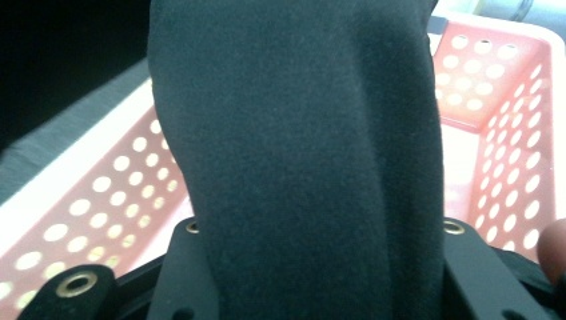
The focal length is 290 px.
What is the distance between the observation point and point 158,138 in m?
0.176

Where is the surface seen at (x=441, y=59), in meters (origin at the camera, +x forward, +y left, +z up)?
(0.218, -0.121, 0.077)

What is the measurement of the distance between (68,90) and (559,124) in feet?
4.365

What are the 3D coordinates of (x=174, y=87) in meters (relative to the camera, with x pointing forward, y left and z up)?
(0.062, 0.023, 0.016)

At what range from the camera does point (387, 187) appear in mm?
61

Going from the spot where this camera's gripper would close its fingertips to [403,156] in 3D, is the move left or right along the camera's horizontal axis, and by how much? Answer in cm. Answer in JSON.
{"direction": "right", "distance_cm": 1.6}

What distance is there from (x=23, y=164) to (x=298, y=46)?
1235 millimetres

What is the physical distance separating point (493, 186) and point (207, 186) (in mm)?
186

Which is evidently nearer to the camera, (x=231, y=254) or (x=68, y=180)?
(x=231, y=254)

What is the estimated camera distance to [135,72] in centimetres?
123.4

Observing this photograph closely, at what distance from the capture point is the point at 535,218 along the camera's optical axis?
0.125 meters

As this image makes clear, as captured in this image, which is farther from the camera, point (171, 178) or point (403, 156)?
point (171, 178)

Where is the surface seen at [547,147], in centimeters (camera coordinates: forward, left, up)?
(13.6, -12.6, 0.6)

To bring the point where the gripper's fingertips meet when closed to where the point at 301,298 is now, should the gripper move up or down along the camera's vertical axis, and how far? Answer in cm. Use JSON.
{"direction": "down", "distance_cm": 2.0}

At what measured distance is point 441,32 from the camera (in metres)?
0.206

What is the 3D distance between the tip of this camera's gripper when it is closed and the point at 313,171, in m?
0.055

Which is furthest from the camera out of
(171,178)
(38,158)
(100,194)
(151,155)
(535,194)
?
(38,158)

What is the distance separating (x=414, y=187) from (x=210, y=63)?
0.162ft

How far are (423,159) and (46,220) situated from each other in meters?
0.157

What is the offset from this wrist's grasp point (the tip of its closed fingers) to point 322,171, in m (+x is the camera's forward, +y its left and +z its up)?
(-0.055, 0.001, 0.006)

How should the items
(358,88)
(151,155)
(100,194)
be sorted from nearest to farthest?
(358,88)
(100,194)
(151,155)

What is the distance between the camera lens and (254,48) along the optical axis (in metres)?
0.058

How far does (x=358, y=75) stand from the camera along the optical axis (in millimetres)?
58

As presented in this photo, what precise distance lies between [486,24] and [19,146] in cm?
129.1

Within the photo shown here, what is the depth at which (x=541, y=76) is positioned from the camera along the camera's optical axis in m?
0.171

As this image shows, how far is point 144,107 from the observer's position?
6.40 inches

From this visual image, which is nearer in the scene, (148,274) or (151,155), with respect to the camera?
(148,274)
